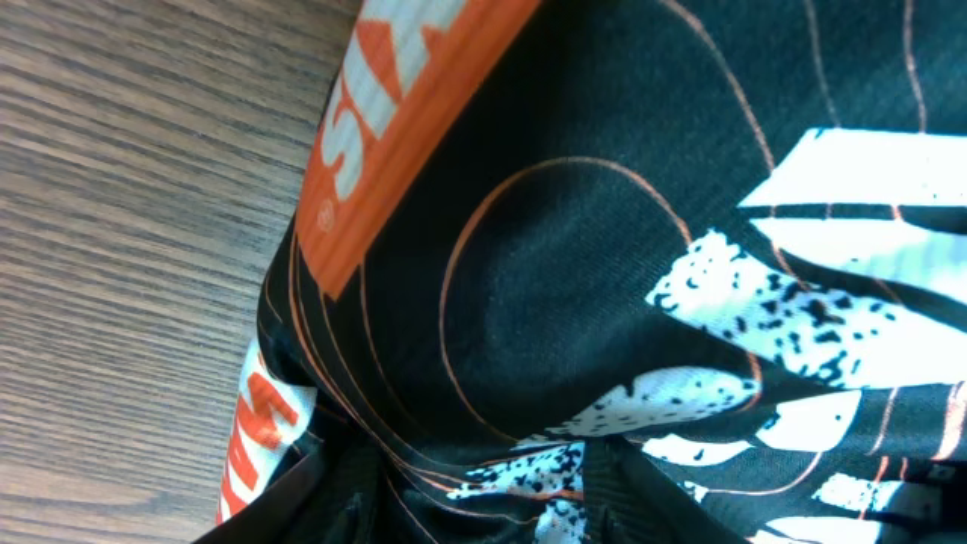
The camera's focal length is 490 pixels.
The orange label near [428, 44] is the target. How far do I shift sideways and vertically to align? I need it in cm. Round it.
1 to the left, 7 up
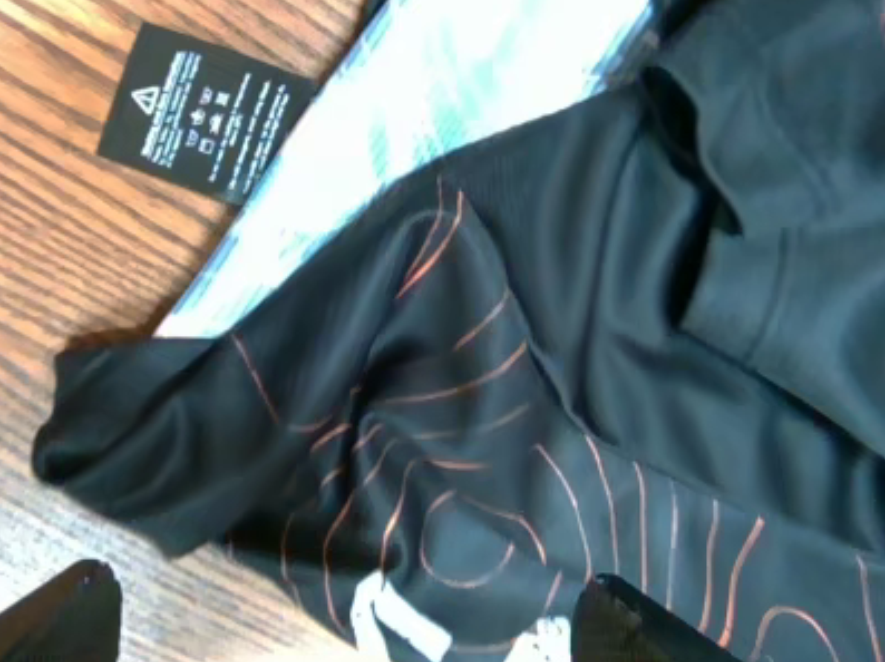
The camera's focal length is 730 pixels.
The black care tag is the target. How far do I shift sideways and vertically to align? I need it in cm. Round it.
3 to the left, 5 up
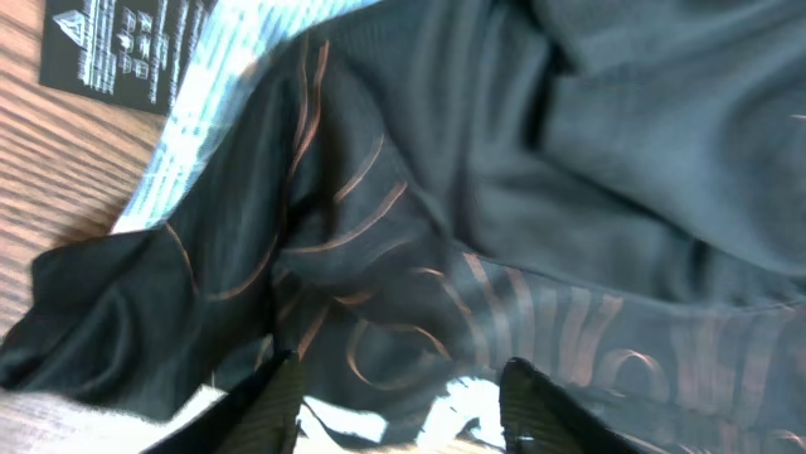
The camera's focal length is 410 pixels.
The black garment near [501, 180] is the target. How far do I shift sideways and vertically to align? I need it in cm. Round it.
3 to the right, 3 up
